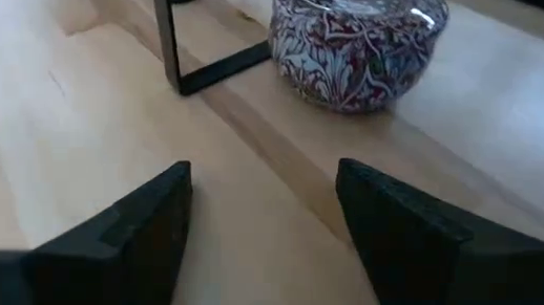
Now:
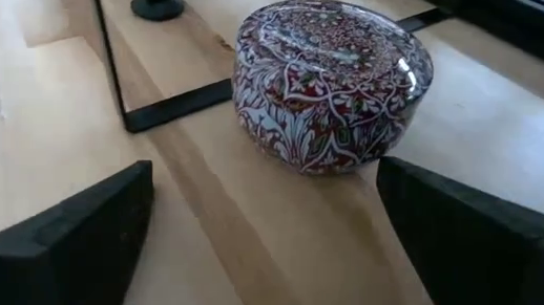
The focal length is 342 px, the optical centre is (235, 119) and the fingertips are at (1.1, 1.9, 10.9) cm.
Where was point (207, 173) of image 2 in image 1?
[258, 120]
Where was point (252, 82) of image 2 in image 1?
[294, 29]
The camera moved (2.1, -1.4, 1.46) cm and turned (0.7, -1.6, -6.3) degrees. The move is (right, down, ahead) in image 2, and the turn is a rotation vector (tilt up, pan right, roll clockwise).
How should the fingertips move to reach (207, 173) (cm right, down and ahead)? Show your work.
Match in image 1: (258, 120)
Lens distortion: small
With the camera's turn undone = (258, 120) rotated by (-0.7, 1.6, 6.3) degrees = (267, 127)
Disparity in x = 267 − 207 = 60 px
Pixels from centre = 267 − 235 = 32 px
Depth = (focal length × move right − pixels from centre × move ahead) / disparity = (342 × 2.1 − 32 × 1.46) / 60 = (718.2 − 46.72) / 60 = 671.48 / 60 = 11.2 cm
Right of the camera = (x − centre x) × depth / focal length = (207 − 235) × 11.2 / 342 = -0.9 cm
Down from the camera = (y − centre y) × depth / focal length = (173 − 119) × 11.2 / 342 = 1.8 cm
From the fingertips = (right, down, depth) − fingertips = (-0.9, 1.8, 11.2) − (1.1, 1.9, 10.9) = (-2.0, -0.1, 0.3) cm
Between the fingers? yes
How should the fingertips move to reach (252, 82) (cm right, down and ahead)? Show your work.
Match in image 1: (294, 29)
Lens distortion: small
With the camera's turn undone = (294, 29) rotated by (-0.7, 1.6, 6.3) degrees = (313, 41)
Disparity in x = 313 − 252 = 61 px
Pixels from centre = 313 − 235 = 78 px
Depth = (focal length × move right − pixels from centre × move ahead) / disparity = (342 × 2.1 − 78 × 1.46) / 61 = (718.2 − 113.88) / 61 = 604.32 / 61 = 9.9 cm
Right of the camera = (x − centre x) × depth / focal length = (252 − 235) × 9.9 / 342 = 0.5 cm
Down from the camera = (y − centre y) × depth / focal length = (82 − 119) × 9.9 / 342 = -1.1 cm
From the fingertips = (right, down, depth) − fingertips = (0.5, -1.1, 9.9) − (1.1, 1.9, 10.9) = (-0.6, -3.0, -1.0) cm
Between the fingers? no
